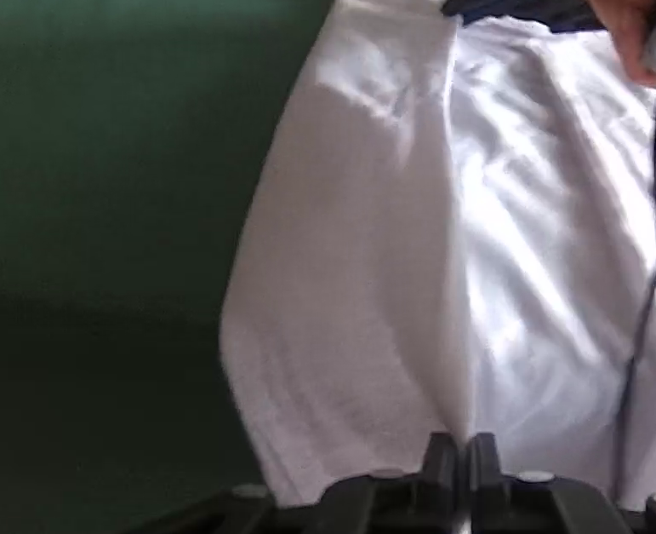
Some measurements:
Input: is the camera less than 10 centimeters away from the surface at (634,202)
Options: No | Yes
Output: No
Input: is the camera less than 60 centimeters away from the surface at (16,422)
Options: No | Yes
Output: Yes
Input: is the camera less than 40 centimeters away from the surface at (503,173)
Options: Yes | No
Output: Yes
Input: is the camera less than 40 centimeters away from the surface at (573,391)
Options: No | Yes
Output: Yes
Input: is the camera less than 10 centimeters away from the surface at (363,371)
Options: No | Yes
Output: No
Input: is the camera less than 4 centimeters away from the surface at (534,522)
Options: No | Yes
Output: No
